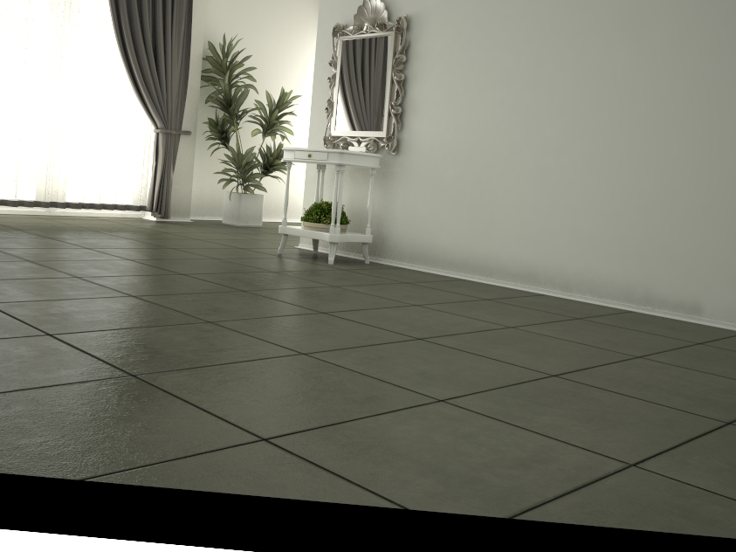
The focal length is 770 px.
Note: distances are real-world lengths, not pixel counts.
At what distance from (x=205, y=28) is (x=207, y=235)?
294 cm

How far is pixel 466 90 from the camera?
516 cm

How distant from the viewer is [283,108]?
8566 millimetres

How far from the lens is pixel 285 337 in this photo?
289cm

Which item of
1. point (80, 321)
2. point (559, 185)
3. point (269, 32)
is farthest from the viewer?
point (269, 32)

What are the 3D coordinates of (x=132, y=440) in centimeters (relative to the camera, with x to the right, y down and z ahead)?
(-51, 35, 172)

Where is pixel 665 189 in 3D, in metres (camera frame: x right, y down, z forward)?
(1.65, -0.47, 4.18)

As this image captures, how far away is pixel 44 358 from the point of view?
92.0 inches

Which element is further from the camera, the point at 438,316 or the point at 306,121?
the point at 306,121

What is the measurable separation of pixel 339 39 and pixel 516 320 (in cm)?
331

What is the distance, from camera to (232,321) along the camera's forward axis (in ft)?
10.2

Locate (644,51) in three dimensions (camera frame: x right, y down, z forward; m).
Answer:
(1.57, -1.27, 4.23)

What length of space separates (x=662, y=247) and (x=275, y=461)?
3176 millimetres

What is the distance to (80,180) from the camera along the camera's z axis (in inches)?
293

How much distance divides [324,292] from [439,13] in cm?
240

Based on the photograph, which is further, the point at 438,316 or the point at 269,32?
the point at 269,32

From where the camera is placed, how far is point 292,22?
30.7 ft

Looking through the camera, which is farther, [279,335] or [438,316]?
[438,316]

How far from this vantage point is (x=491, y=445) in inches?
73.7

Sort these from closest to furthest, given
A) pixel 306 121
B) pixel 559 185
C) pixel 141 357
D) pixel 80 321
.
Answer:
1. pixel 141 357
2. pixel 80 321
3. pixel 559 185
4. pixel 306 121

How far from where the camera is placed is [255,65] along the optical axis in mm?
9074

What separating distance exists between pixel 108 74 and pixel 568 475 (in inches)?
274

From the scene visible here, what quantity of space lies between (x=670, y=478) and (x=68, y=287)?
9.14ft
